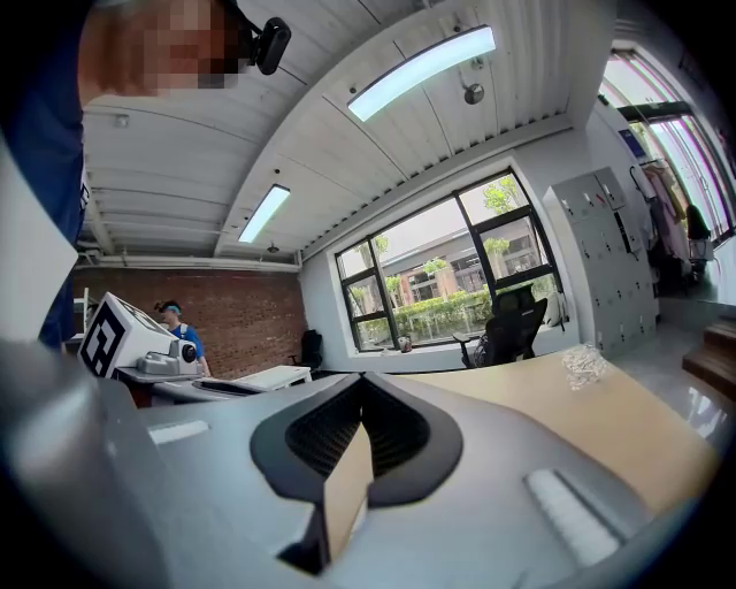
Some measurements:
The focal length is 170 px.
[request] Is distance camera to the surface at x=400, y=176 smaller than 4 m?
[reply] Yes
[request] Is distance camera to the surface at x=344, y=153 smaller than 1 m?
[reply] No
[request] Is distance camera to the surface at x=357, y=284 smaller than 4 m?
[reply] Yes
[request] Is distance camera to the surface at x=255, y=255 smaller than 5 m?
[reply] Yes
